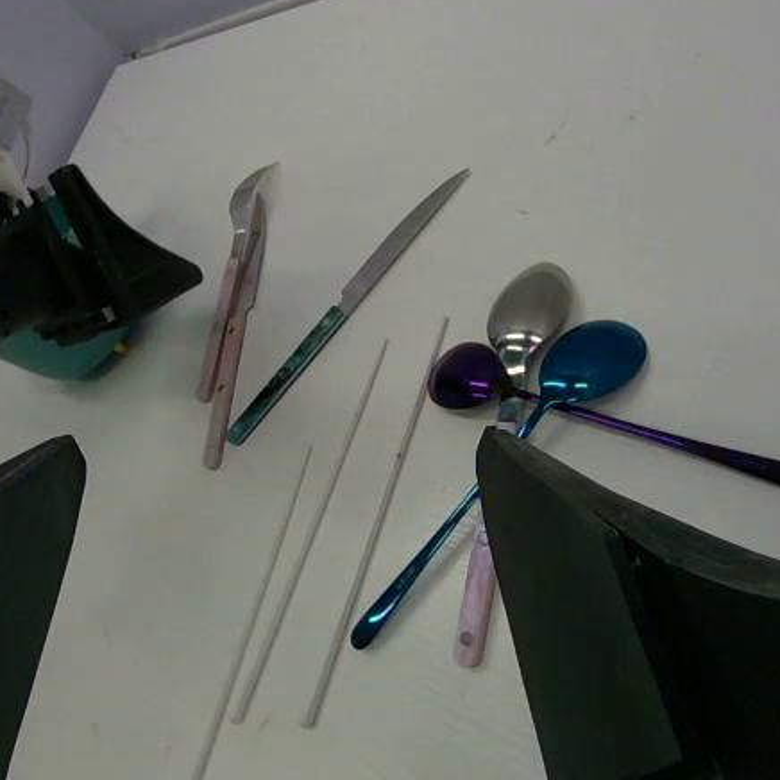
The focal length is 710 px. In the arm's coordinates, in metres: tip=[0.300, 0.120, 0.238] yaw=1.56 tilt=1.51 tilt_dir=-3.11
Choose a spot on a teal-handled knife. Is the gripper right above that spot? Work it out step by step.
Teal-handled knife: at (381, 260)
Going straight down, the gripper lands at: (603, 643)
Error right in the picture ≈ -0.075 m
Error up in the picture ≈ 0.244 m
Picture right, in the arm's axes = (cos(yaw), sin(yaw)) = (cos(1.56), sin(1.56)) = (0.011, 1.000)
Picture up, in the arm's axes = (-sin(yaw), cos(yaw)) = (-1.000, 0.011)
Move = error right · picture right + error up · picture up = -0.075 · (0.011, 1.000) + 0.244 · (-1.000, 0.011) = (-0.245, -0.072) m
Goal = tip + move = (0.300, 0.120) + (-0.245, -0.072) = (0.055, 0.048) m
Length of the move = √((-0.245)² + (-0.072)²) = 0.255 m
Lined up (within 0.02 m)? 0.255 ≥ 0.02, so no
